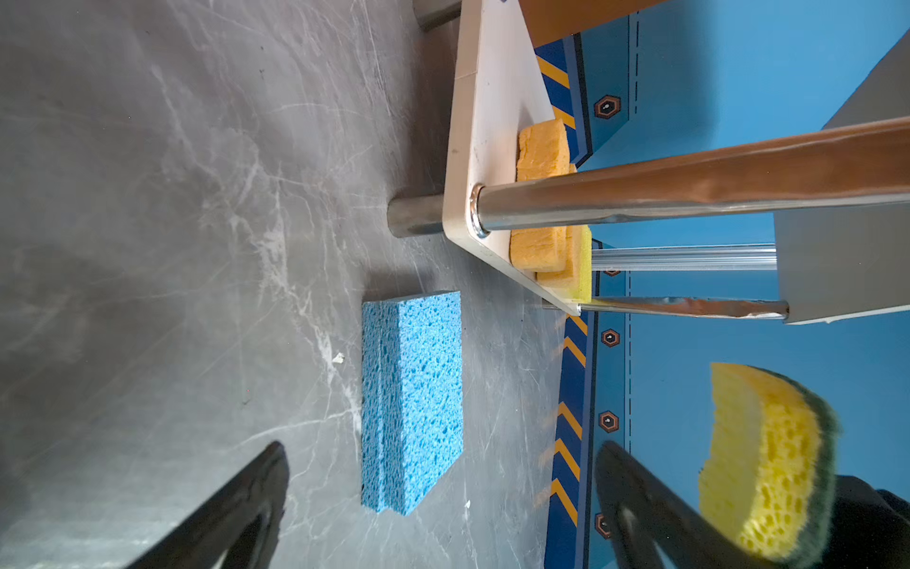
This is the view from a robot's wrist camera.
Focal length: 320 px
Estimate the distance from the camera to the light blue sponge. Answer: around 19.5 centimeters
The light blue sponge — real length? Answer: around 12.3 centimeters
